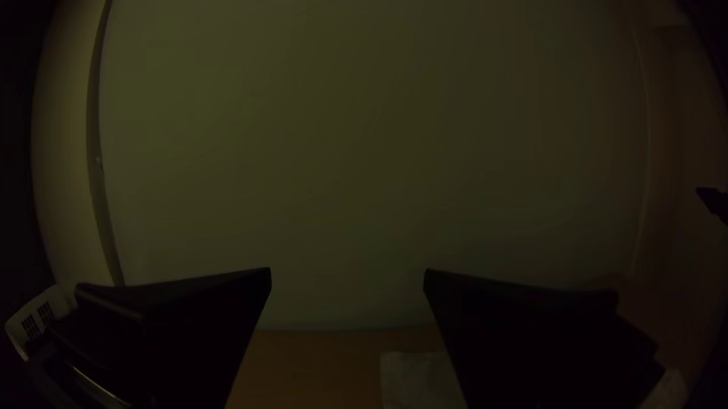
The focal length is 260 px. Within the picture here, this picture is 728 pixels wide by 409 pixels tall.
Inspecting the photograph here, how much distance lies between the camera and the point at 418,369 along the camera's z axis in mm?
389

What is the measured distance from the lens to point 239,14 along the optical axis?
0.381 meters

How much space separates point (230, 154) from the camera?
1.465 feet

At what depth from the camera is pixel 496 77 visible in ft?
1.408

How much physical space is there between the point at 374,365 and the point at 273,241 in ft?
0.991

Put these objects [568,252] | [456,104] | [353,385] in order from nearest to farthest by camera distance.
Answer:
[353,385] < [456,104] < [568,252]

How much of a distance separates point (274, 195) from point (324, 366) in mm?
331

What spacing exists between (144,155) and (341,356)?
23.05 inches

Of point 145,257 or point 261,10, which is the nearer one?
point 261,10

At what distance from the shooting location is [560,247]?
1.715ft

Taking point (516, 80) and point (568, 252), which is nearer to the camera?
point (516, 80)

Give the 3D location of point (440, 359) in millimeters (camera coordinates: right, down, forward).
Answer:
(173, 282, 405)

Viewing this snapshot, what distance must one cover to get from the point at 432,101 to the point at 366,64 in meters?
0.138

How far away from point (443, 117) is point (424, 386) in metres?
0.481

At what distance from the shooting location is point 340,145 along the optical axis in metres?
0.453

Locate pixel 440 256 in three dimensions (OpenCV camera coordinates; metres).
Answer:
(0.191, 0.100, 0.508)

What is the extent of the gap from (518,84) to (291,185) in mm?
523

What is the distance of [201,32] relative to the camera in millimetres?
385

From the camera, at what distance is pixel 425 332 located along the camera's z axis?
500 millimetres

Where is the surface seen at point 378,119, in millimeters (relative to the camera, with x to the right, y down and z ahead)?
(55, -157, 445)

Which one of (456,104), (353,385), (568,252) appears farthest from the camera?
(568,252)

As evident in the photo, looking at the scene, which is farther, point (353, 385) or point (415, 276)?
point (415, 276)

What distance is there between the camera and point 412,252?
0.504m
